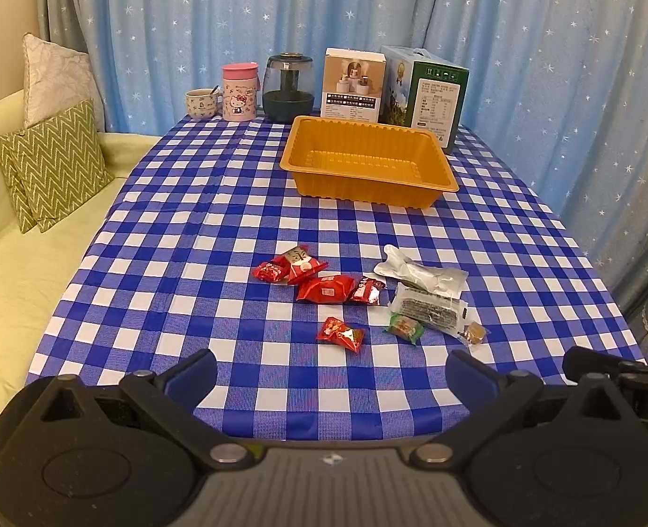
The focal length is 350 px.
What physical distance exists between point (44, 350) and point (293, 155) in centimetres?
45.8

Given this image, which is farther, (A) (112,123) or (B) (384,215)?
(A) (112,123)

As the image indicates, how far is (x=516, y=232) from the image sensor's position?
0.537 meters

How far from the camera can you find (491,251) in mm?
494

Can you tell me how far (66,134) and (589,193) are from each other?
6.114ft

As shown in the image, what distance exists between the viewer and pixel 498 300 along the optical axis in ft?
1.372

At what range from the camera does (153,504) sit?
0.139 feet

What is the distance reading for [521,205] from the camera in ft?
1.991

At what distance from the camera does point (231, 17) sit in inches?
35.12

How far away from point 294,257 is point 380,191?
8.01 inches

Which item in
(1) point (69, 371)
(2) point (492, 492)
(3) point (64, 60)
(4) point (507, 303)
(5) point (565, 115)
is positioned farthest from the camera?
(3) point (64, 60)

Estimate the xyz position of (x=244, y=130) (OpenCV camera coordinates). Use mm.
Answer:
(-182, -304, 752)

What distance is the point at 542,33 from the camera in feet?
2.299

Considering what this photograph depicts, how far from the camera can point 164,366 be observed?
1.038 ft

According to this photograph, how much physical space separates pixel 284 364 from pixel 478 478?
30.1 cm

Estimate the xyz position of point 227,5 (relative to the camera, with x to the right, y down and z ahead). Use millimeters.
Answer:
(-311, -819, 867)

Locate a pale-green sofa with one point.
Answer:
(7, 271)

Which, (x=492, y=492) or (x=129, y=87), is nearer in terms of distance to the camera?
(x=492, y=492)
